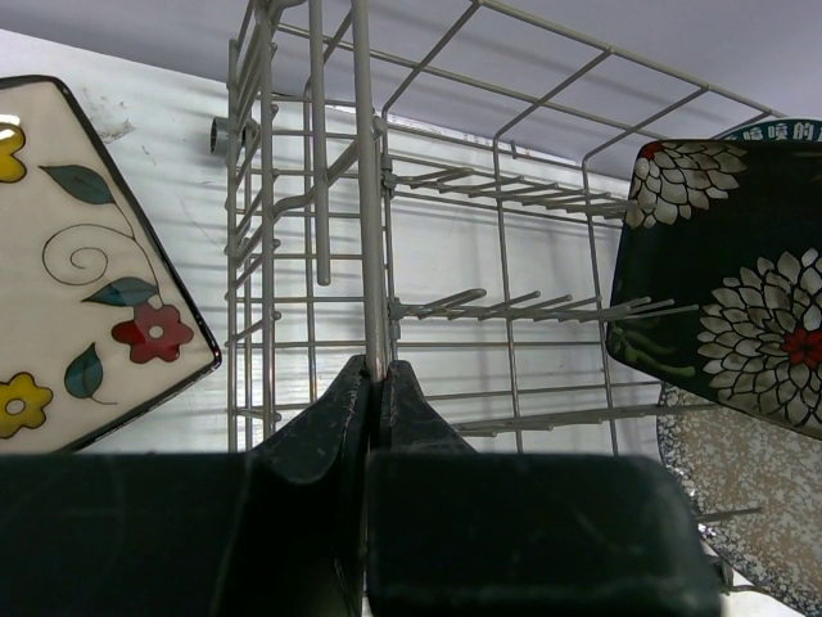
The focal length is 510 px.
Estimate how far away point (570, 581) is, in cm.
2.9
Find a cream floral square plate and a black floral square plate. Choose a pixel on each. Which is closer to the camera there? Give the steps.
Cream floral square plate: pixel (107, 337), depth ≈ 30.1 cm
Black floral square plate: pixel (721, 237), depth ≈ 39.4 cm
Comparison: 30.1 < 39.4
Closer: cream floral square plate
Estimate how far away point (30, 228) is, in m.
0.29
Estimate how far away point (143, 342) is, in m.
0.31
